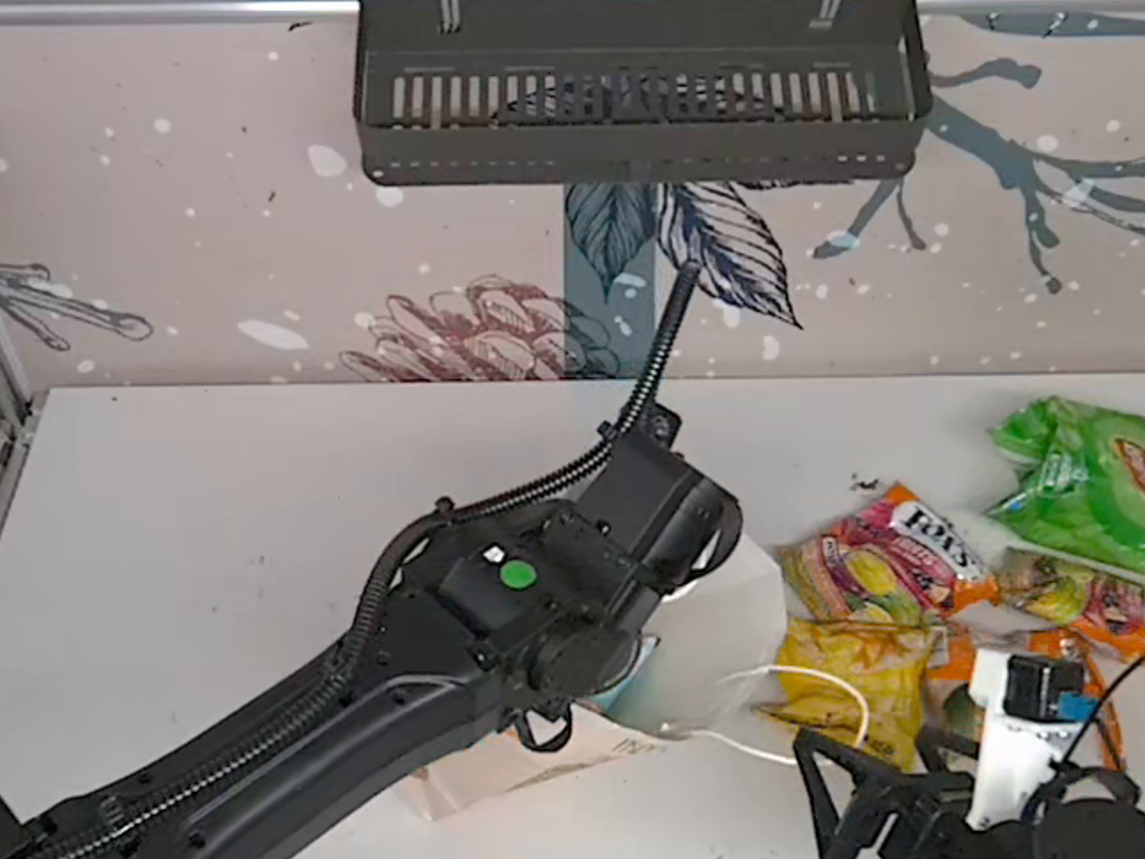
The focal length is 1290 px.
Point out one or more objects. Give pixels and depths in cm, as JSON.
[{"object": "Fox's fruits candy packet", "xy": [901, 557], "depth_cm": 106.2}, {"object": "green snack packet", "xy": [1124, 486], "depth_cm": 104.3}]
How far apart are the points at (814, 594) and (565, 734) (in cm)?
45.3
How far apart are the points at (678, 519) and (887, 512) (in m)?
0.550
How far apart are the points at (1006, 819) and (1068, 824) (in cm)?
8.3
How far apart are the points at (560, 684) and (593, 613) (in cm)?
3.4
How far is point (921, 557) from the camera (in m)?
1.055
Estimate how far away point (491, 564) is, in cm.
55.8
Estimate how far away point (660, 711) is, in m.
0.916
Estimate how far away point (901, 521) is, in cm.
109.6
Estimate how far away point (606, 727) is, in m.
0.747
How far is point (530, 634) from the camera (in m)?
0.532
